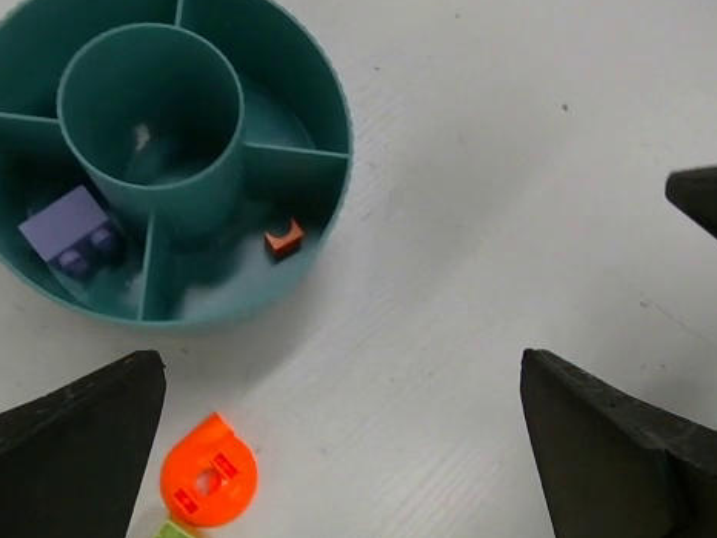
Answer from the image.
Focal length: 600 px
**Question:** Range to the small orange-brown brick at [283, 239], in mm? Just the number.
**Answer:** 284

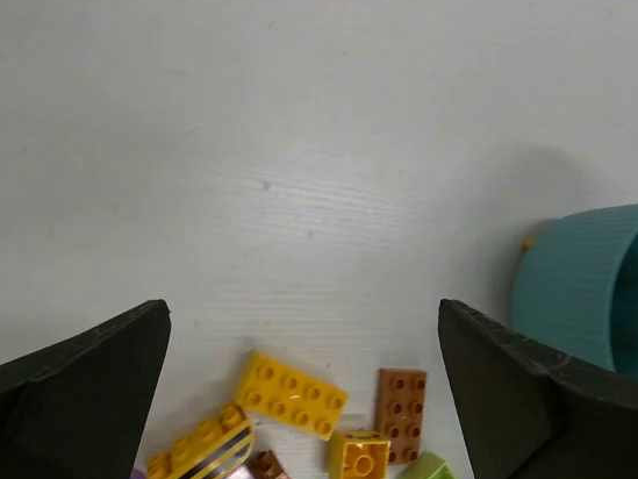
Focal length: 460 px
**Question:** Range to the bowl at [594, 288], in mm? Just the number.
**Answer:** 264

